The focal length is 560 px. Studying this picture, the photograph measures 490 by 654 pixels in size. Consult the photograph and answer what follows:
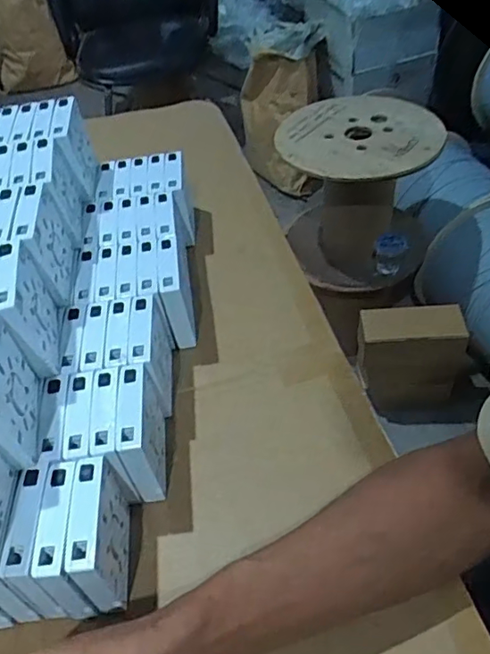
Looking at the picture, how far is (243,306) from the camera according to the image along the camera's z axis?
24.69 inches

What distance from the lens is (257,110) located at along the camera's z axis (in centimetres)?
194.2

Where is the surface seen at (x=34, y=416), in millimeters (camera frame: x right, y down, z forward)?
(-168, 72, 440)

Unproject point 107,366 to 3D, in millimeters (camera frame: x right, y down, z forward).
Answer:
(-119, 35, 481)

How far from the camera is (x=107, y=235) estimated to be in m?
0.606

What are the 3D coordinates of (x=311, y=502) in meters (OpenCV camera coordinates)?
(0.057, 0.150, 0.476)

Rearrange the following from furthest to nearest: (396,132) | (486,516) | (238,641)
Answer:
1. (396,132)
2. (486,516)
3. (238,641)

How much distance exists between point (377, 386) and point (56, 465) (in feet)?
3.100

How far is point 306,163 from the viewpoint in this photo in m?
1.091

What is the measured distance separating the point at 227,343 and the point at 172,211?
0.166 m

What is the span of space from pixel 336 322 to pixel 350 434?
0.895 metres

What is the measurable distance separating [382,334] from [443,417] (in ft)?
0.960

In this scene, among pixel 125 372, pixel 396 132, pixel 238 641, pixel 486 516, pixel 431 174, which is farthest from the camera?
pixel 431 174

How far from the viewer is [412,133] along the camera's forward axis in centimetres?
116.1

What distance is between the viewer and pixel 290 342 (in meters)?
0.590

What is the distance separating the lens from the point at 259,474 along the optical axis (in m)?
0.495

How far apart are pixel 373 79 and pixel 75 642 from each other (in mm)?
1979

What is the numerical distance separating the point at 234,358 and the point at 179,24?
6.176 ft

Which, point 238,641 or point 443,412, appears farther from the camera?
point 443,412

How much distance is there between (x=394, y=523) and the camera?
372 mm

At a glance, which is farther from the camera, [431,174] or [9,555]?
[431,174]

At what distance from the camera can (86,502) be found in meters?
0.394
